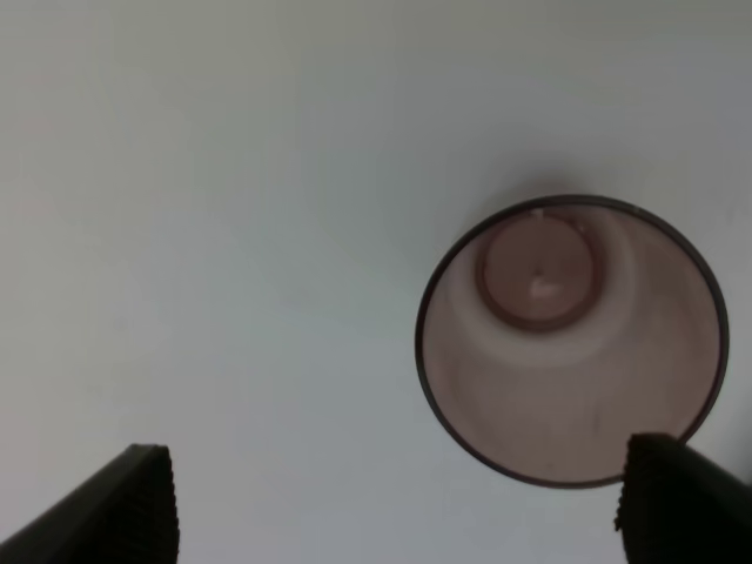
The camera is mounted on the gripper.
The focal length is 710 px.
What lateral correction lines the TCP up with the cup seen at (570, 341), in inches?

right by 2.6

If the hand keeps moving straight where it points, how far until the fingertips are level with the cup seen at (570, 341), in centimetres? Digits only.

13.3

